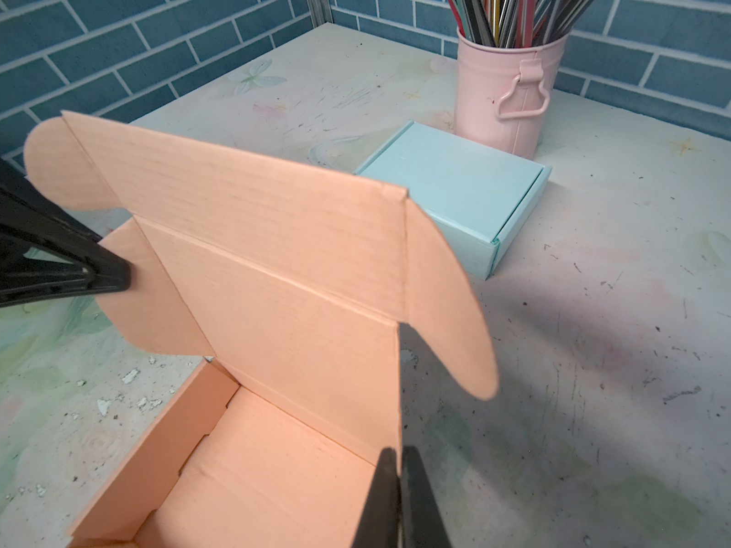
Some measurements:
depth to point x=699, y=187 ... 279 mm
point x=535, y=56 / point x=574, y=261 distance ... 160 mm
sensor-to-point x=607, y=297 distance ... 234 mm
proximity winner point x=535, y=56 vs point x=98, y=156 ... Point x=98, y=156
